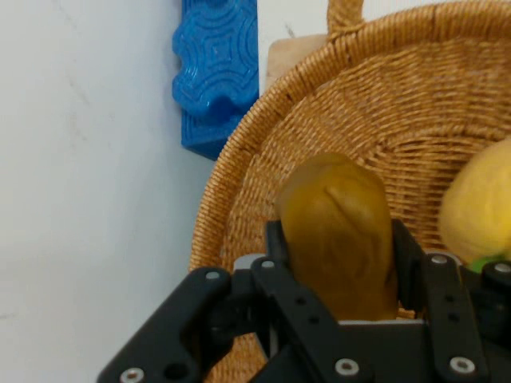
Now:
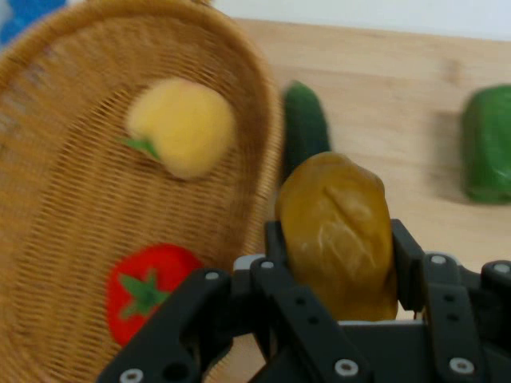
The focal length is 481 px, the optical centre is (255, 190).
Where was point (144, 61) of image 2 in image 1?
[411, 110]
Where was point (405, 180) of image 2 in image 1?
out of view
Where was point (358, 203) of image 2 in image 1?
moved
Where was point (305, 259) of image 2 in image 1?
moved
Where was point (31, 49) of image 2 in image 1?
[267, 132]
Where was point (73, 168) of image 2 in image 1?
hidden
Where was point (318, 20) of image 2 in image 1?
out of view
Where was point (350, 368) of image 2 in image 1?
on the gripper
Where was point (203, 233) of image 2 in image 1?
out of view
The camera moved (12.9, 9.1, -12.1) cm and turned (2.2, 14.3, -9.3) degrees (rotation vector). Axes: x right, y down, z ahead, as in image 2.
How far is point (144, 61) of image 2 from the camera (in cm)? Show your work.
Match in image 1: (411, 110)
Lens distortion: small
With the camera's turn undone = (411, 110) rotated by (-2.2, -14.3, 9.3) degrees = (295, 148)
Parallax in x = 295 - 144 = 151 px
Pixels from centre = 295 - 255 = 40 px
Depth = (focal length · move right - pixels from centre · move ahead) / parallax = (481 · 12.9 - 40 · (-12.1)) / 151 = (6204.9 - (-484)) / 151 = 6688.9 / 151 = 44.3 cm
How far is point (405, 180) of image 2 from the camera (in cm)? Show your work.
Match in image 1: out of view, so can't triangulate
Depth by eye ≈ 38.6 cm
